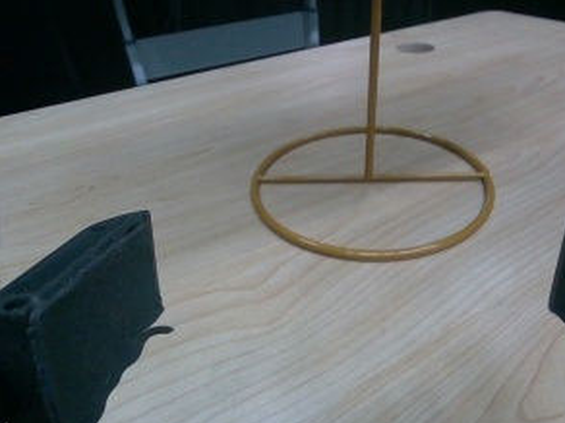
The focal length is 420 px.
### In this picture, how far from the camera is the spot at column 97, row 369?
approx. 0.07 m

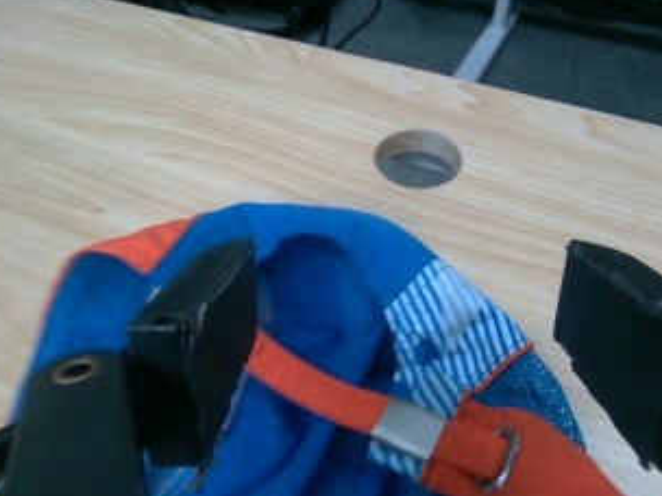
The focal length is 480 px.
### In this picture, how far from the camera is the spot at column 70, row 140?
approx. 0.30 m

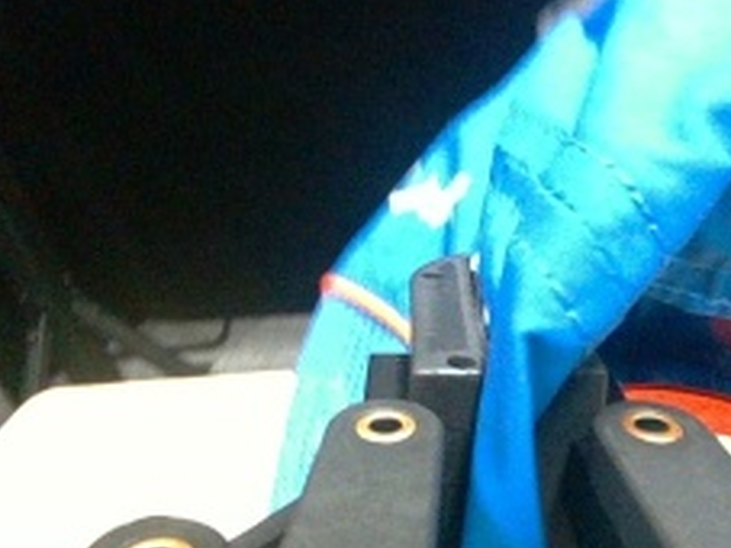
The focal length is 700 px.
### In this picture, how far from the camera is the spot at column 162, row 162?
approx. 1.48 m

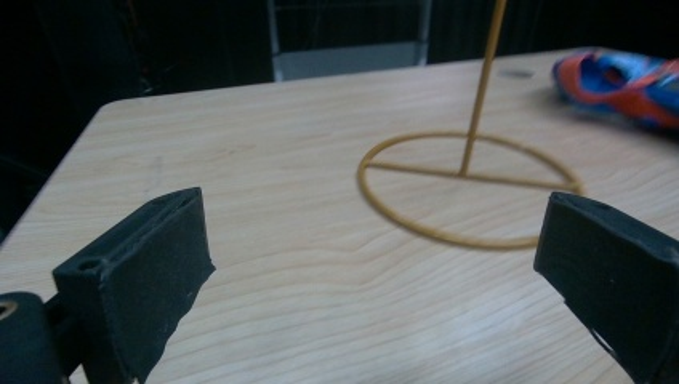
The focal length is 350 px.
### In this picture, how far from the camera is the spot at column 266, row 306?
approx. 0.17 m

